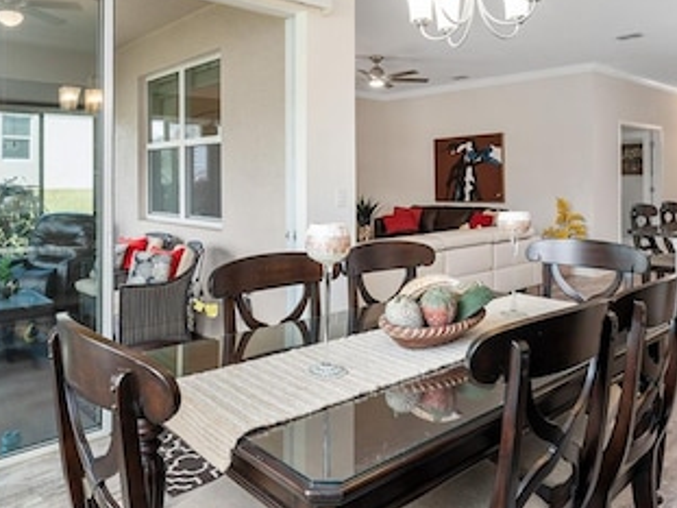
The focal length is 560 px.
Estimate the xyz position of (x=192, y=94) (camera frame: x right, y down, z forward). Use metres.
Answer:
(-1.30, -1.44, 4.85)

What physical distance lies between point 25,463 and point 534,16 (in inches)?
185

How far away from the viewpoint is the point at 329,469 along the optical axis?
3.67ft

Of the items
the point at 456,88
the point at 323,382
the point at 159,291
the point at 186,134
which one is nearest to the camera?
the point at 323,382

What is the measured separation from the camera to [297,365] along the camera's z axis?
1.67m

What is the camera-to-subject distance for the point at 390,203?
30.3 ft

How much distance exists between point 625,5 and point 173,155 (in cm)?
420

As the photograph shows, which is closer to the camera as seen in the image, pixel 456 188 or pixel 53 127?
pixel 53 127

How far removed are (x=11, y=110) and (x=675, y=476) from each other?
3281mm

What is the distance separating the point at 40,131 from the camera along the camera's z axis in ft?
8.12

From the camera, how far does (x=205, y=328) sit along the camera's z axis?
4.77 metres

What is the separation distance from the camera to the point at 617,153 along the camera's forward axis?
7.19 meters

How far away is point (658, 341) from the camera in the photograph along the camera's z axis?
5.90ft

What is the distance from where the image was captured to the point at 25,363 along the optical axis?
8.82ft

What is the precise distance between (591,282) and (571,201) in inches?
79.4

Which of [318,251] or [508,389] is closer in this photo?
[508,389]

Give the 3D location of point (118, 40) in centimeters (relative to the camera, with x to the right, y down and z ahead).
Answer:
(-227, -223, 556)

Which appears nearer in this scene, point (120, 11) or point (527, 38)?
point (120, 11)

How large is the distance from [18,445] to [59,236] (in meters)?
0.93

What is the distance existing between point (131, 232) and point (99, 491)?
15.9 ft

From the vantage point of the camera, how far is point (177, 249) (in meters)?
4.25

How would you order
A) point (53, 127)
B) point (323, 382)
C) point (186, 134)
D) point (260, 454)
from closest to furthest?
point (260, 454) < point (323, 382) < point (53, 127) < point (186, 134)

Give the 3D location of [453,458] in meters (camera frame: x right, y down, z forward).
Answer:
(0.26, 0.44, 1.31)
